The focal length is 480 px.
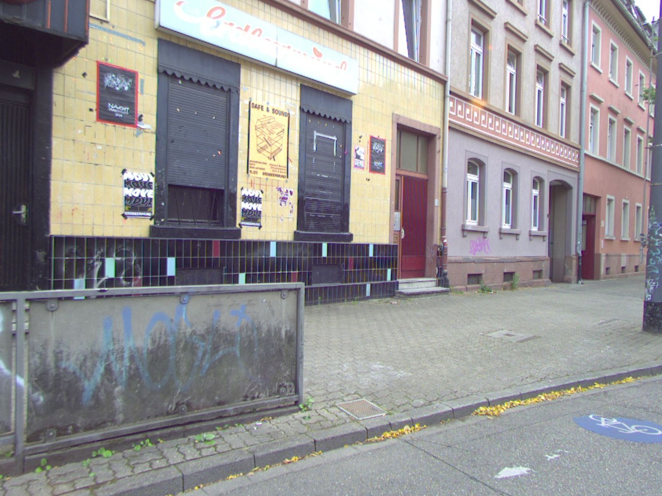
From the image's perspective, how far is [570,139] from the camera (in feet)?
59.2

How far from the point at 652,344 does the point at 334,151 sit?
19.6ft

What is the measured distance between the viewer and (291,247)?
838 cm

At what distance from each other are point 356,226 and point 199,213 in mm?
3501

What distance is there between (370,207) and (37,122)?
20.5 ft

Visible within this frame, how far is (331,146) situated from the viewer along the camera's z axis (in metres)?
9.23

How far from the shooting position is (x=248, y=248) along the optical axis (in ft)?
25.3

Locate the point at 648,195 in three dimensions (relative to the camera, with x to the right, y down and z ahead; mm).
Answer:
(5680, -906, 9020)

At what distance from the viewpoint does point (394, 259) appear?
1048 cm

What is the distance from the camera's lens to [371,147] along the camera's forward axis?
9991 millimetres

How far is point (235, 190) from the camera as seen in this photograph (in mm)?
7598

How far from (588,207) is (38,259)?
20.6m

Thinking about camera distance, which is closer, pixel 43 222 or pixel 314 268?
pixel 43 222

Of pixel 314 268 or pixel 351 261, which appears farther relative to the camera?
pixel 351 261

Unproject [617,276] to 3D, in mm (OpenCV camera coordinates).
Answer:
(12965, 1245, 22701)

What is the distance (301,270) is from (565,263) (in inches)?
566

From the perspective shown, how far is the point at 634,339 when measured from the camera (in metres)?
7.75

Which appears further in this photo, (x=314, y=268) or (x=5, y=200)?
(x=314, y=268)

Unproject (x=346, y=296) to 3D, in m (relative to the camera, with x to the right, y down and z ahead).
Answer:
(0.29, 0.91, 9.36)

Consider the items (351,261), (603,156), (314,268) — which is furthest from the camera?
(603,156)

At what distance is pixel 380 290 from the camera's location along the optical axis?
10.2 metres

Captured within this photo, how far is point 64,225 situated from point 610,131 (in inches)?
888

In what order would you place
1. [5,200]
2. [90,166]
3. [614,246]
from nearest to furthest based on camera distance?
[5,200]
[90,166]
[614,246]
